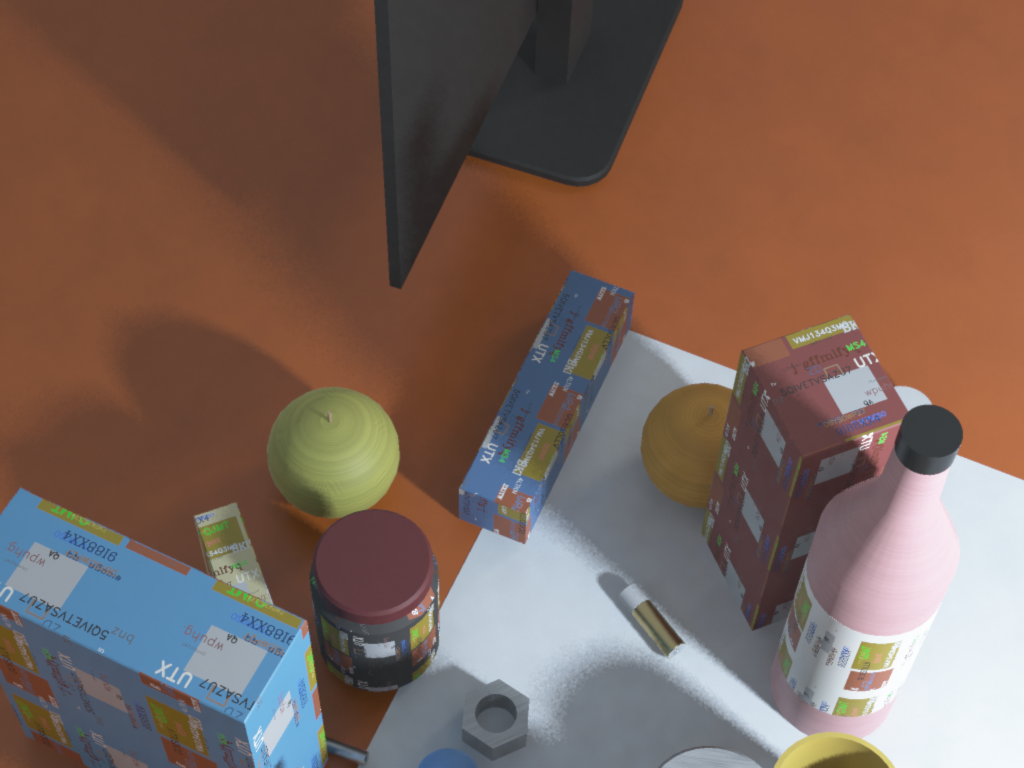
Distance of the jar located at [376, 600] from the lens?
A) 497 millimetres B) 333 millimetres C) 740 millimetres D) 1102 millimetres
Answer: D
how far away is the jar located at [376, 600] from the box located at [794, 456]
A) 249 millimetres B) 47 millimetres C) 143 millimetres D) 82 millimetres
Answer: A
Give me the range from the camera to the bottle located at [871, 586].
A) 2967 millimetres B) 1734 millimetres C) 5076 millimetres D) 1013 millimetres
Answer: D
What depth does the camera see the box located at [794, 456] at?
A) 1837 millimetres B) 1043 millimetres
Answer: B
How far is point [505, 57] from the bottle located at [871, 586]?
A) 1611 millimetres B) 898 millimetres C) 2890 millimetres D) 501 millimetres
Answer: D
